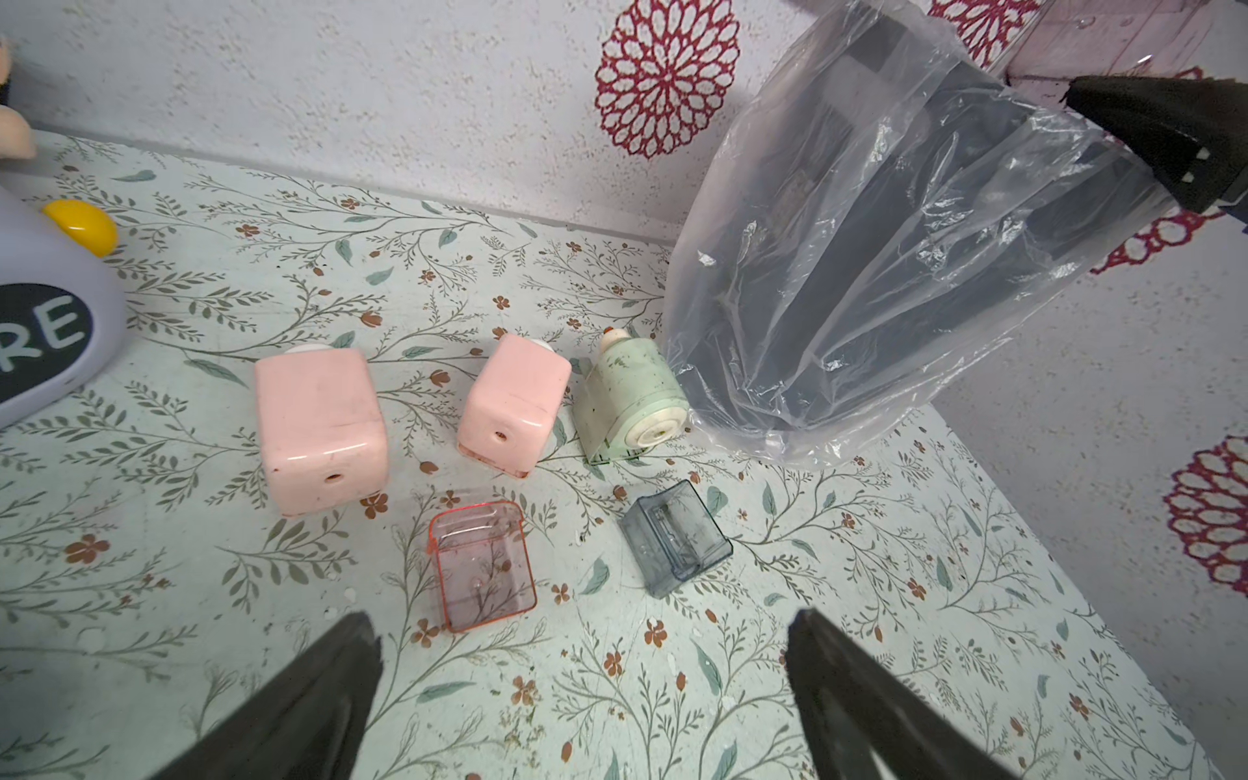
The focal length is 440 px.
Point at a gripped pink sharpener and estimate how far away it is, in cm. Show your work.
Position in the image: (322, 426)
Opposite edges: (301, 346), (336, 504)
Span in the image = √((336 - 301)² + (504 - 346)²) = 162 px
Actual span ≈ 7.9 cm
Distance = focal length × actual span / span in the image = 440 × 7.9 / 162 = 21.5 cm
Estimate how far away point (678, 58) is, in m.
0.470
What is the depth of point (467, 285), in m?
0.406
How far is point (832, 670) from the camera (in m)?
0.077
